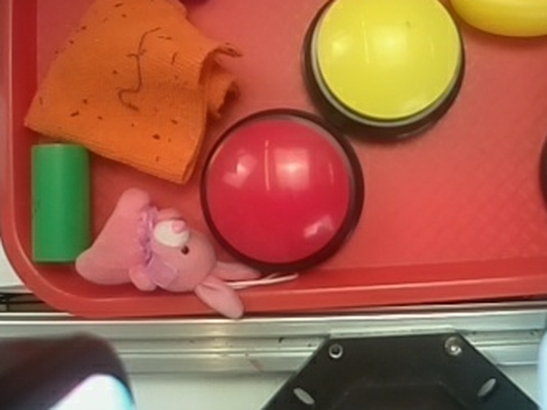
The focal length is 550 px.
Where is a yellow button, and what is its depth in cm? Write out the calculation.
Location: (386, 53)
Opposite edges: (308, 56), (463, 56)
Size in the image = 463 − 308 = 155 px
Real size ≈ 8.0 cm
Depth = focal length × real size / size in the image = 550 × 8.0 / 155 = 28.4 cm
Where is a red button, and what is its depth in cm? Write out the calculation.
Location: (282, 188)
Opposite edges: (223, 138), (340, 246)
Size in the image = √((340 − 223)² + (246 − 138)²) = 159 px
Real size ≈ 8.1 cm
Depth = focal length × real size / size in the image = 550 × 8.1 / 159 = 28.0 cm
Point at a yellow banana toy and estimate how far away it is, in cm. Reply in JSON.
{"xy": [526, 4], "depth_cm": 28.2}
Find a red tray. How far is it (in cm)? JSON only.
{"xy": [503, 247], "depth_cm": 29.6}
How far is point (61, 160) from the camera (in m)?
0.282
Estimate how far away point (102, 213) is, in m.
0.297
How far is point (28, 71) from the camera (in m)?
0.302
